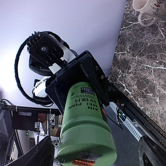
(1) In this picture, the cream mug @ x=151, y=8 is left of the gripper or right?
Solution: I'd say right.
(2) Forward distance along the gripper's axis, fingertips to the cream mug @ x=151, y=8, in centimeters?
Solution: 32.9 cm or so.
